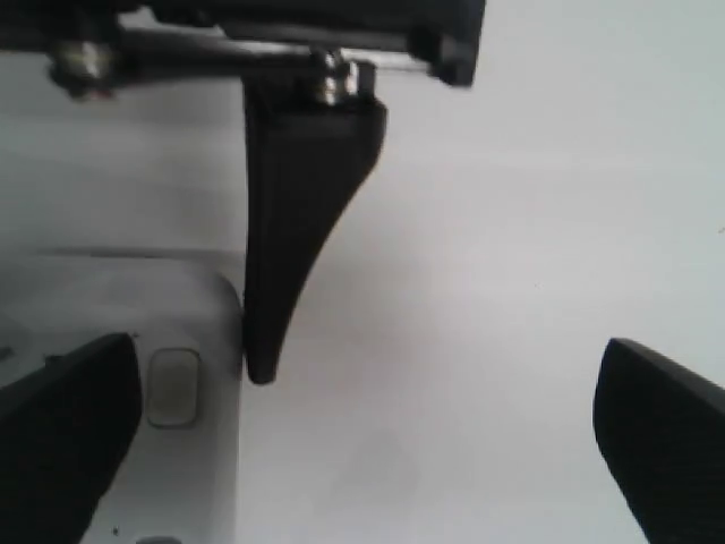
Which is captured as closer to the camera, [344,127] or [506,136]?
[344,127]

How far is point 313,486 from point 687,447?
0.333 ft

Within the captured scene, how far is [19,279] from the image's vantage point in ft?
0.453

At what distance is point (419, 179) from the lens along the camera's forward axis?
198 mm

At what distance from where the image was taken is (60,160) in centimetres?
17.6

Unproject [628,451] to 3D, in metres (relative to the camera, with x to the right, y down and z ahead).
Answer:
(0.052, 0.039, 0.109)

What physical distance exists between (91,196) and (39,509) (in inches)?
4.29

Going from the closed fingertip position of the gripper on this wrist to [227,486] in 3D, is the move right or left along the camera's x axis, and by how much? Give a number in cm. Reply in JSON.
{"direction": "left", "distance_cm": 3.3}

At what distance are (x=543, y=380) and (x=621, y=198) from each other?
0.257 feet

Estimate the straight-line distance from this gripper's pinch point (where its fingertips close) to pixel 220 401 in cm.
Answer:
3.9

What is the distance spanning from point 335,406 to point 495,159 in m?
0.107

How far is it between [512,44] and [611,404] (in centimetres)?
16.0

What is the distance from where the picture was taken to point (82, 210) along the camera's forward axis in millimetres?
172

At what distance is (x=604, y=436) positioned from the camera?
11.8 cm

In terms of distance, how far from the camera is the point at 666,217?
0.213m

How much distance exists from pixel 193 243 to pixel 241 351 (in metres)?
0.048

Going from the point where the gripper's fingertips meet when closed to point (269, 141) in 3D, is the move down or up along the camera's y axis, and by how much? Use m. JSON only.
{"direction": "up", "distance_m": 0.052}

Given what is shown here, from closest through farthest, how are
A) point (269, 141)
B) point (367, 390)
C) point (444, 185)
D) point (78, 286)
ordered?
point (269, 141) → point (78, 286) → point (367, 390) → point (444, 185)

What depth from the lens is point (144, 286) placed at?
141 millimetres

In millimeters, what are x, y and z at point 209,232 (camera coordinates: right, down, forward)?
(-48, -6, 177)

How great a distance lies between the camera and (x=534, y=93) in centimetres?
22.1

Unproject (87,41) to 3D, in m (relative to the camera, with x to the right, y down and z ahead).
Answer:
(-0.036, -0.027, 0.074)

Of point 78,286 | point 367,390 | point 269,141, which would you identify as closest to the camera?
point 269,141

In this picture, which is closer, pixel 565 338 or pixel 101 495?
pixel 101 495

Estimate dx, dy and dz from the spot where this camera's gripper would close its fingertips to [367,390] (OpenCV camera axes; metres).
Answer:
(0.001, 0.009, 0.051)

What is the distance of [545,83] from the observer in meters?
0.223

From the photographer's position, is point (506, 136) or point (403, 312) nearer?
point (403, 312)
